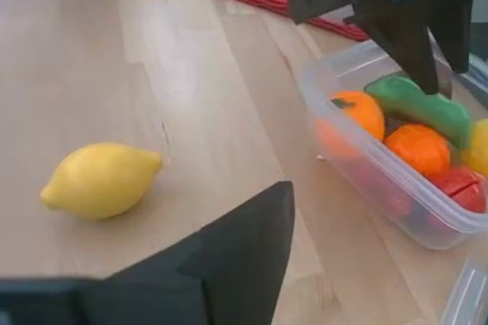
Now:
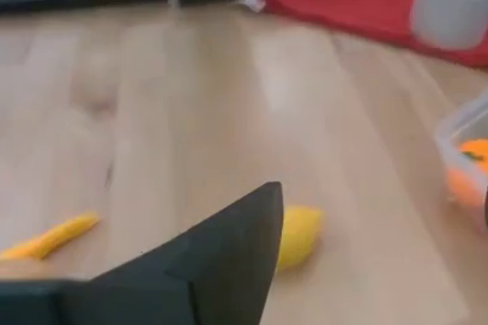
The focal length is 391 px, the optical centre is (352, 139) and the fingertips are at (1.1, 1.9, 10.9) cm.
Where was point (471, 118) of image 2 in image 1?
[341, 70]
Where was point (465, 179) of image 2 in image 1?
[333, 128]
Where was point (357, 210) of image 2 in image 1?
[212, 160]
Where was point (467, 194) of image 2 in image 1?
[333, 146]
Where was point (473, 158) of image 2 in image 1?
[339, 108]
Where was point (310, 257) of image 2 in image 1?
[142, 206]
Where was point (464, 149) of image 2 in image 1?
[330, 97]
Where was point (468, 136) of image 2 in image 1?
[336, 87]
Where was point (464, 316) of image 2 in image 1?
[317, 271]
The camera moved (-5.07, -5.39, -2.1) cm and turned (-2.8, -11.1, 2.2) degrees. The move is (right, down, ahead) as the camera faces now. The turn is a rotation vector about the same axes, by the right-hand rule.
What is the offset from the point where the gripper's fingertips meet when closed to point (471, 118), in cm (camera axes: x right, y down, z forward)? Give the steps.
In image 1: (341, 70)
Lens distortion: small
With the camera's turn undone = (341, 70) rotated by (2.8, 11.1, -2.2) degrees = (415, 48)
Disparity in y = 48 - 118 = -70 px
Pixels from centre = 48 - 139 = -91 px
Depth = (focal length * move down - pixels from centre * move ahead) / disparity = (391 * (-5.39) - (-91) * (-2.1)) / (-70) = (-2107.49 - 191.1) / (-70) = -2298.59 / (-70) = 32.8 cm
Right of the camera = (x - centre x) * depth / focal length = (471 - 352) * 32.8 / 391 = 10.0 cm
Down from the camera = (y - centre y) * depth / focal length = (118 - 139) * 32.8 / 391 = -1.8 cm
From the fingertips = (right, down, depth) - fingertips = (10.0, -1.8, 32.8) - (1.1, 1.9, 10.9) = (8.9, -3.7, 21.9) cm
Between the fingers? no
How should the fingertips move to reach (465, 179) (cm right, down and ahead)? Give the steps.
In image 1: (333, 128)
Lens distortion: small
With the camera's turn undone = (333, 128) rotated by (2.8, 11.1, -2.2) degrees = (408, 108)
Disparity in y = 108 - 179 = -71 px
Pixels from centre = 108 - 139 = -31 px
Depth = (focal length * move down - pixels from centre * move ahead) / disparity = (391 * (-5.39) - (-31) * (-2.1)) / (-71) = (-2107.49 - 65.1) / (-71) = -2172.59 / (-71) = 30.6 cm
Right of the camera = (x - centre x) * depth / focal length = (465 - 352) * 30.6 / 391 = 8.8 cm
Down from the camera = (y - centre y) * depth / focal length = (179 - 139) * 30.6 / 391 = 3.1 cm
From the fingertips = (right, down, depth) - fingertips = (8.8, 3.1, 30.6) - (1.1, 1.9, 10.9) = (7.7, 1.2, 19.7) cm
Between the fingers? no
